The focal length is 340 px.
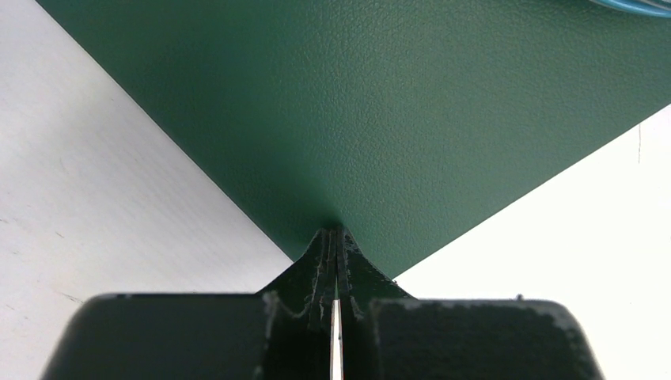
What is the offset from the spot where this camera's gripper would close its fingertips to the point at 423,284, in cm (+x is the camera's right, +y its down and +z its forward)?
(4.2, 2.7, 1.9)

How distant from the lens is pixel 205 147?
130 mm

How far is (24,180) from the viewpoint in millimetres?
131

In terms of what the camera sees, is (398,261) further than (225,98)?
Yes

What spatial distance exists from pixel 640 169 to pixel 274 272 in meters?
0.172

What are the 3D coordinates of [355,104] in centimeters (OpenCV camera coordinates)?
(0.6, -3.3, 12.6)

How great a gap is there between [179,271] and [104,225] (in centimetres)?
3.6

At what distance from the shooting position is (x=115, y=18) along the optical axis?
110mm

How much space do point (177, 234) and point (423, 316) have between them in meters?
0.137

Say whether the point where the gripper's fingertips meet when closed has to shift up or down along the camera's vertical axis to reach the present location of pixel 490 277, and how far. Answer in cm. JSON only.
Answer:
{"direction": "down", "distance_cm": 2.4}

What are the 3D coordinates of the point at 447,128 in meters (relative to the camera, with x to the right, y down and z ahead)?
(0.041, -0.025, 0.133)

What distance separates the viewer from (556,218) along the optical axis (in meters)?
0.159

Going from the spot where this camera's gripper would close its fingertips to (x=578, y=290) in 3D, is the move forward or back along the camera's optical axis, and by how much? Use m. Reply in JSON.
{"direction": "forward", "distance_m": 0.030}

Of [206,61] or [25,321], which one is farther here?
[25,321]

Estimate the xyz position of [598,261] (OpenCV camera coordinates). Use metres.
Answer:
(0.131, 0.035, 0.172)

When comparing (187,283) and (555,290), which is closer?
(187,283)

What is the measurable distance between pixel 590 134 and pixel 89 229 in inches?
8.29

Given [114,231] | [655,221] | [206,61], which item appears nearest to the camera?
[206,61]

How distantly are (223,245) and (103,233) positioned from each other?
0.049 meters

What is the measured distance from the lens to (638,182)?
0.154 m

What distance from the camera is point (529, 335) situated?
0.031m

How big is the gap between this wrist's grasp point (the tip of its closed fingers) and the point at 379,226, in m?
0.019

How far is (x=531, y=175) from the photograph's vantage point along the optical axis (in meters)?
0.145

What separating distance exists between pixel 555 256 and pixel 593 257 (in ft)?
0.070

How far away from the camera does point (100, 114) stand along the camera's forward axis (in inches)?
4.84

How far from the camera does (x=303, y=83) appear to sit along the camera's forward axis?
0.122 meters

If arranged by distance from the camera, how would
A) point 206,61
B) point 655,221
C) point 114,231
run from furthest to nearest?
point 655,221 → point 114,231 → point 206,61
